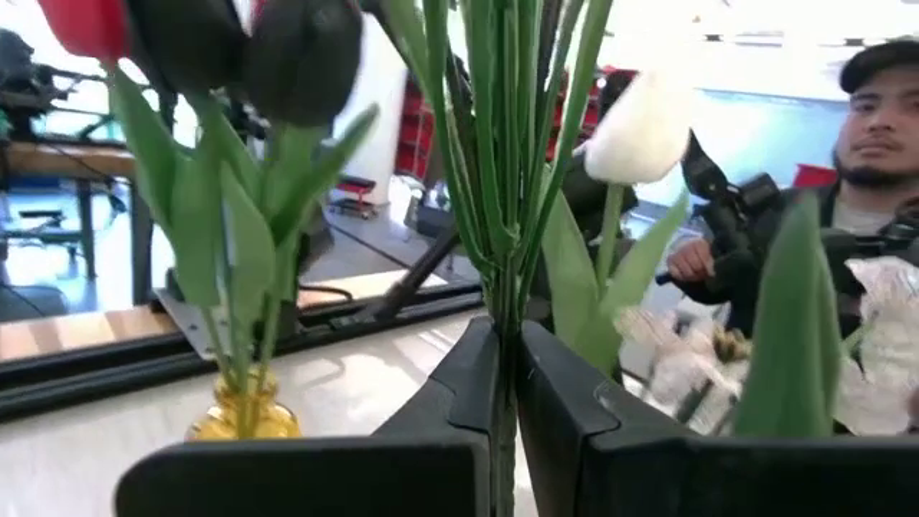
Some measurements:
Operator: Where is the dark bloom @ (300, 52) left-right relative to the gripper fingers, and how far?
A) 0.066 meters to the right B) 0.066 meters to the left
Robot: B) 0.066 meters to the left
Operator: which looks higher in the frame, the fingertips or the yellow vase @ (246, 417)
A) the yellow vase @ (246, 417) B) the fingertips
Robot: B) the fingertips
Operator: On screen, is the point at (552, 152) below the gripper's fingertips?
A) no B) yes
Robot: A) no
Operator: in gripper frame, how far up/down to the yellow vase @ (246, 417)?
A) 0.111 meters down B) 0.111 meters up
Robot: A) 0.111 meters down
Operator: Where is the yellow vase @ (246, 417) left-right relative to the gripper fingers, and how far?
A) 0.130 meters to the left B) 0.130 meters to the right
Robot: A) 0.130 meters to the left
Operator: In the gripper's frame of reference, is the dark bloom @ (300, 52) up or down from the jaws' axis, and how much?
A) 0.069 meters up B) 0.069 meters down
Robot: A) 0.069 meters up
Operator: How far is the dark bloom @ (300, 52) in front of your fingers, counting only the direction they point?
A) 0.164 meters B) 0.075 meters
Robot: B) 0.075 meters
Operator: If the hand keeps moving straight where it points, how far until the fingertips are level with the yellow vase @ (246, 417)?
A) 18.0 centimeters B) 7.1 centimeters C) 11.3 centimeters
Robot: C) 11.3 centimeters
